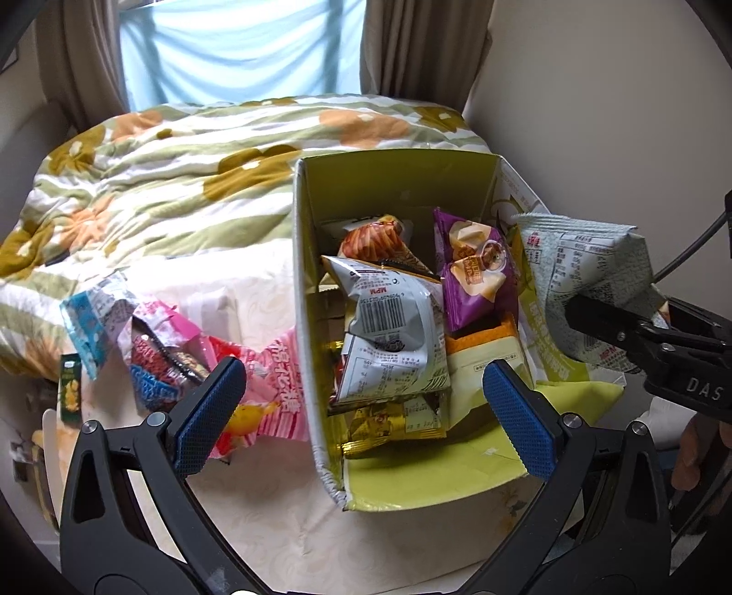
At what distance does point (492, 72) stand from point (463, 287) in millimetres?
1212

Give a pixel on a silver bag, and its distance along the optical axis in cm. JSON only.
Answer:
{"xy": [394, 339], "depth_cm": 18.6}

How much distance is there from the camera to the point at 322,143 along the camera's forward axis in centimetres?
77.5

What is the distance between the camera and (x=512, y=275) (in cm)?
26.0

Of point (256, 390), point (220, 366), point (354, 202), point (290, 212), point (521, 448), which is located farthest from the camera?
point (290, 212)

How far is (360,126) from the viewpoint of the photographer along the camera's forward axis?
0.807 meters

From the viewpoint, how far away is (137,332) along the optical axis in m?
0.185

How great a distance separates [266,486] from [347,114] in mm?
971

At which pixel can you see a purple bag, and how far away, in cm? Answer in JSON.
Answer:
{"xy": [476, 270], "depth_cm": 26.5}

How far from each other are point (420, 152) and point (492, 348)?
21.9cm

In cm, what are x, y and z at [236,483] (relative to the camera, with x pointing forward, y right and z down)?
(20.0, -12.6, 19.7)

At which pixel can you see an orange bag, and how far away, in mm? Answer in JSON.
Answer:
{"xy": [375, 240], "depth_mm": 261}

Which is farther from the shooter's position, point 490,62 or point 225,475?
point 490,62

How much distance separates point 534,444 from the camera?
64 mm

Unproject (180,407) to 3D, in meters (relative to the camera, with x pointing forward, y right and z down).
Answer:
(0.069, -0.060, 0.041)

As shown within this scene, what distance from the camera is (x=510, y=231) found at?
308mm

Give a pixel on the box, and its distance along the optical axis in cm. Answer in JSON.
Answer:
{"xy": [302, 293], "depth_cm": 18.8}

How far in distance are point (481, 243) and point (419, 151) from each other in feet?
0.401

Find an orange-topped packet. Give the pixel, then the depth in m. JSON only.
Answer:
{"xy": [485, 348], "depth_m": 0.240}

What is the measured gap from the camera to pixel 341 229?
29.3 cm

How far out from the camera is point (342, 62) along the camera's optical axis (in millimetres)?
1089

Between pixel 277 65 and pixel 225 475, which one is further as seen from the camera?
pixel 277 65
